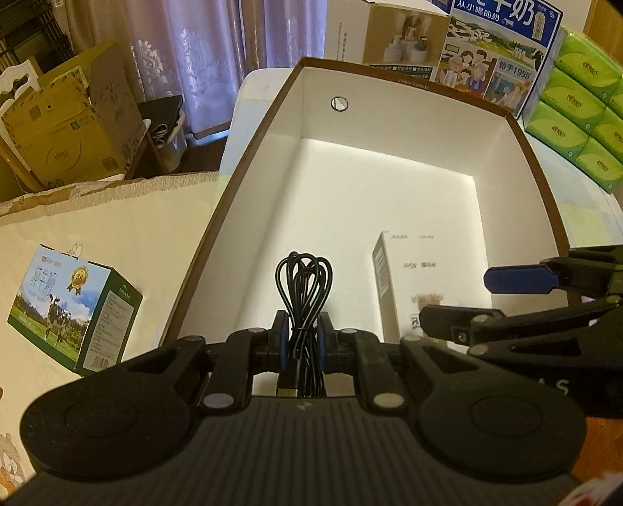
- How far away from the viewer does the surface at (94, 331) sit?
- 15.2 inches from the camera.
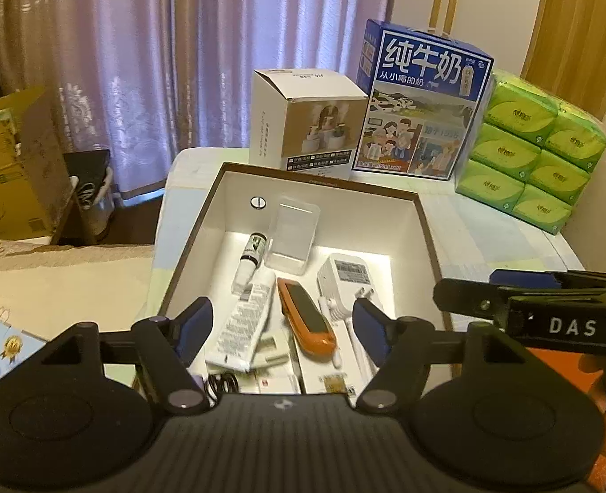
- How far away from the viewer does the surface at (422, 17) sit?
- 35.8 inches from the camera.
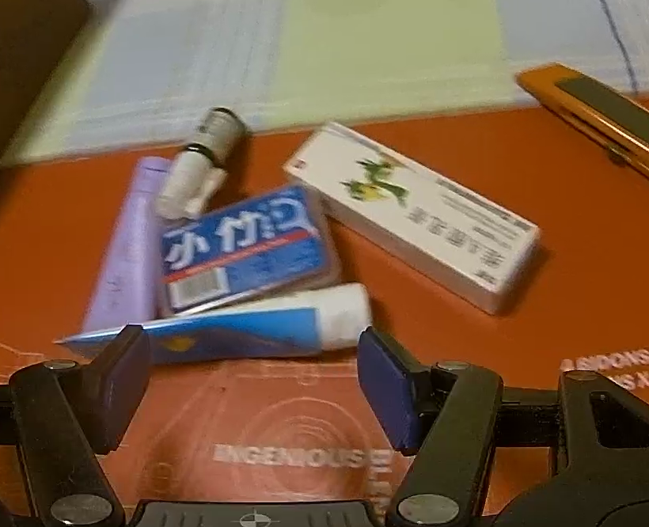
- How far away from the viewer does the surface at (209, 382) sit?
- 11.1 inches from the camera.
